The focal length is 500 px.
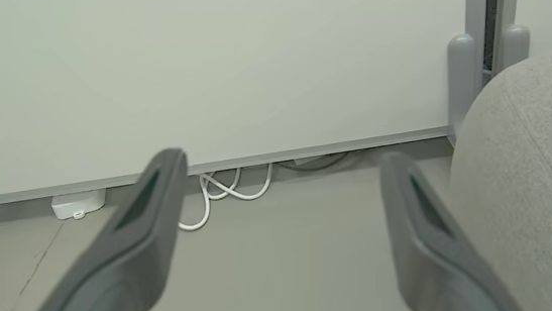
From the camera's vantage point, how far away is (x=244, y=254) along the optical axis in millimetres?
788

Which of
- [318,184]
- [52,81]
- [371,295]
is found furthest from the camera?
[318,184]

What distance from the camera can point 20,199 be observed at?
0.923m

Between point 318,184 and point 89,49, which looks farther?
point 318,184

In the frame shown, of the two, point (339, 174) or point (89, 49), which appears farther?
point (339, 174)

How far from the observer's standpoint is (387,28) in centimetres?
72.1

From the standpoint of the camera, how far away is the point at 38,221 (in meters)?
0.958

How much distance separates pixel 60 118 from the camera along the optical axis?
81.9 cm

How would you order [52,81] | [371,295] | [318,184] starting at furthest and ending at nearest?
[318,184], [52,81], [371,295]

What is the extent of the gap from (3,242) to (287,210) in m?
0.537

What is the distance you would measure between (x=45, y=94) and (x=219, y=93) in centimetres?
27.7

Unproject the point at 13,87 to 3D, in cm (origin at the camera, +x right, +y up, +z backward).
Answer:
(-41.8, 10.9, -78.5)

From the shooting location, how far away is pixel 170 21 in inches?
28.28

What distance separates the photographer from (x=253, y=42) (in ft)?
2.417

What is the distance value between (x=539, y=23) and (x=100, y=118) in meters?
0.704

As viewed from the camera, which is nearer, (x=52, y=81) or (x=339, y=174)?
(x=52, y=81)

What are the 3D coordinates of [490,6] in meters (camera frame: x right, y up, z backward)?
(0.318, 0.221, -0.716)

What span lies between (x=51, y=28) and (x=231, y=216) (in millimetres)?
412

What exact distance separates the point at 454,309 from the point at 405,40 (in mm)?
709

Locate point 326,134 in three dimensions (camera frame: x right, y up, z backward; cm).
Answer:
(8.4, 3.5, -83.6)

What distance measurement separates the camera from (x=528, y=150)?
0.363 meters

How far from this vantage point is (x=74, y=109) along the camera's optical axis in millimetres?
807

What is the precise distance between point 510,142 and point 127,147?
0.643 metres
